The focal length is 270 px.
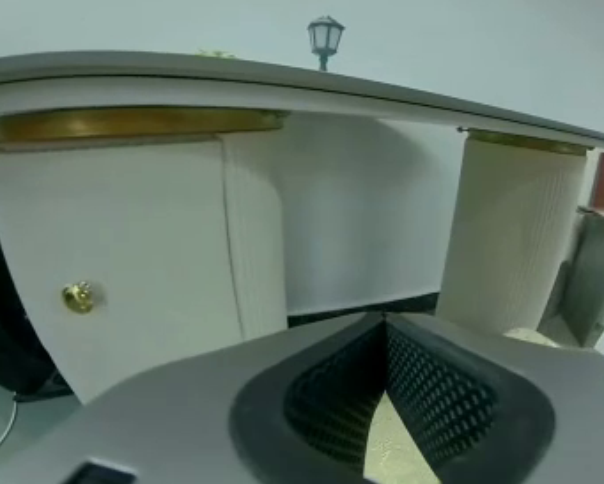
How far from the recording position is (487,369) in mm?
61

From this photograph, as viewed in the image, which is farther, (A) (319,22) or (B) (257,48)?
(B) (257,48)

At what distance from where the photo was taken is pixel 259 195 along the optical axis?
0.307 meters

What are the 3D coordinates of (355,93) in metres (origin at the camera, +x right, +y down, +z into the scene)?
(0.034, -0.109, 0.175)

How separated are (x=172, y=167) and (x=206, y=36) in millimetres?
569

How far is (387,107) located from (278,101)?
0.294 ft

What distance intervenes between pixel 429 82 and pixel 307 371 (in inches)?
32.56

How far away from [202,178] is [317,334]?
18.4 cm

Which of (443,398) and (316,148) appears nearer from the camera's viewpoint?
(443,398)

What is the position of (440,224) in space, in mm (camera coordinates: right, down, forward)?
(477, -49, 853)

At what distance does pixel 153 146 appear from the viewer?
0.652ft

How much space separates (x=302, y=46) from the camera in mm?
580

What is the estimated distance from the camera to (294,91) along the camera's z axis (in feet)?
0.539

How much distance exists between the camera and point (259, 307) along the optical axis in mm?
358

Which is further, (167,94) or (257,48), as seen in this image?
(257,48)

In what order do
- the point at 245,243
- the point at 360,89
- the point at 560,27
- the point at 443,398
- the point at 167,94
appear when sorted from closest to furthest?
the point at 443,398 → the point at 167,94 → the point at 360,89 → the point at 245,243 → the point at 560,27

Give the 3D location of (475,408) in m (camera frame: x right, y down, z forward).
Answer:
(0.043, 0.049, 0.060)

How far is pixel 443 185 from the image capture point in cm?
78.9

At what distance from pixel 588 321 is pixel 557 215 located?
1.196m

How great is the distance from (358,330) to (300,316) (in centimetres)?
87.0

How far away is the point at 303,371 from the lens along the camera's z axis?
0.253ft

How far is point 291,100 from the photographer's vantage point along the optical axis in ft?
0.550

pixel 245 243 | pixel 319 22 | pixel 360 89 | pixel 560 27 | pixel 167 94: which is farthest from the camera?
pixel 560 27
